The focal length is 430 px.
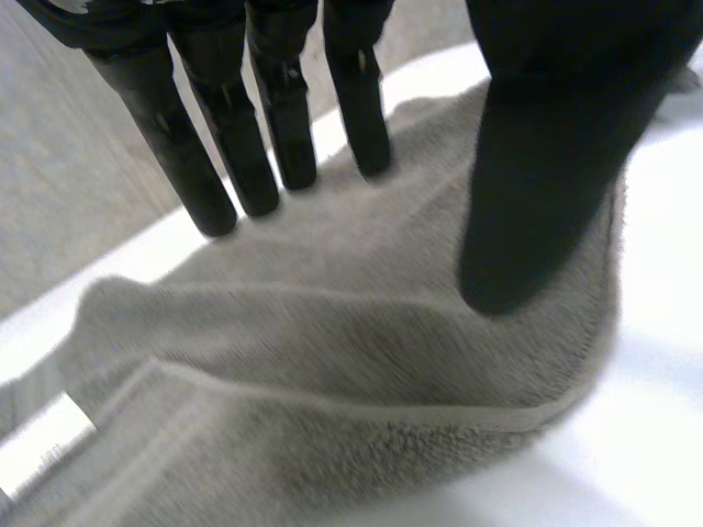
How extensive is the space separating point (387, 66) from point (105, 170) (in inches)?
24.33

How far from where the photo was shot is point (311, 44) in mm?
840

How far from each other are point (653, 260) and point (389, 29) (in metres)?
0.84

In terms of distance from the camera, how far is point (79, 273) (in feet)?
2.19

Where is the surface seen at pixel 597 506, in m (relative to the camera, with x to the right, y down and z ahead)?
(0.114, 0.112, 0.199)

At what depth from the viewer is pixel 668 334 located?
0.829 feet

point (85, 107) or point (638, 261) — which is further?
point (85, 107)

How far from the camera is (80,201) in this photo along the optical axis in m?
0.66

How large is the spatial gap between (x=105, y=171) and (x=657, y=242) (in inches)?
28.52

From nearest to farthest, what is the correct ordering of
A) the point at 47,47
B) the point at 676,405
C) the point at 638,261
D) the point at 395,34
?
the point at 676,405
the point at 638,261
the point at 47,47
the point at 395,34

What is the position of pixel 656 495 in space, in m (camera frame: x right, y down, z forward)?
(0.139, 0.105, 0.196)

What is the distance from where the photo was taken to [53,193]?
0.64m

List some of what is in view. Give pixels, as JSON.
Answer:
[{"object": "towel", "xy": [328, 362]}]

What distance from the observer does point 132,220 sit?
71.0cm

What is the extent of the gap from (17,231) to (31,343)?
0.20m

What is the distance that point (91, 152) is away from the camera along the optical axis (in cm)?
66.0

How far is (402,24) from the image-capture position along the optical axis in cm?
96.1

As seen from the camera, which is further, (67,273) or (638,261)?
(67,273)
